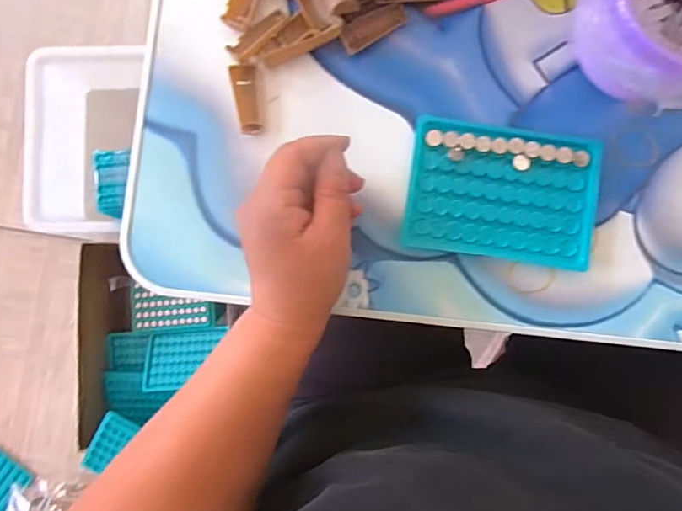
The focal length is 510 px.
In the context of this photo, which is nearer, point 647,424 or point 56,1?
point 647,424

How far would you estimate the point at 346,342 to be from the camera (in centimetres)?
56.7

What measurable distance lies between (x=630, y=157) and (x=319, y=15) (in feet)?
0.801

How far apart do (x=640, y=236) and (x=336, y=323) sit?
31.8cm

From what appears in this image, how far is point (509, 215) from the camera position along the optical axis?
355mm

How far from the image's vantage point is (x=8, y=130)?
946mm

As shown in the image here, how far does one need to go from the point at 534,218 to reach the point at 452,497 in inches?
7.85

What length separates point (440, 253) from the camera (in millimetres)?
363

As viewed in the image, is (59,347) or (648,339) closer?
(648,339)

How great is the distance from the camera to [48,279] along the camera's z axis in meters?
0.930

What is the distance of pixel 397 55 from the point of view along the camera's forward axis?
0.370m

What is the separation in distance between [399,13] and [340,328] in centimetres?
32.9

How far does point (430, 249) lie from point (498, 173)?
72 mm

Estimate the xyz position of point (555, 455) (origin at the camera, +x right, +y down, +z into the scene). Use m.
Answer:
(0.120, 0.111, 0.280)

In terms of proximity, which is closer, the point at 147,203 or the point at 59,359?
the point at 147,203

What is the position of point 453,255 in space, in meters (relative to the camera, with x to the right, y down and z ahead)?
(0.082, 0.000, 0.363)

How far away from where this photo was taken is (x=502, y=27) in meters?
0.365

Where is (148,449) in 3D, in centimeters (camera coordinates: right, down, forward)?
(-11.1, 11.3, 31.0)

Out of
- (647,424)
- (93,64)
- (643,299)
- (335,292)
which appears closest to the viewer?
(335,292)

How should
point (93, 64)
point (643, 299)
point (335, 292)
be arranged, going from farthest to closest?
point (93, 64) → point (643, 299) → point (335, 292)

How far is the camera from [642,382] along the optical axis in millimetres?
445

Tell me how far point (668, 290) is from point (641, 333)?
1.43 inches

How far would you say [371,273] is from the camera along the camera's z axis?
36.5cm
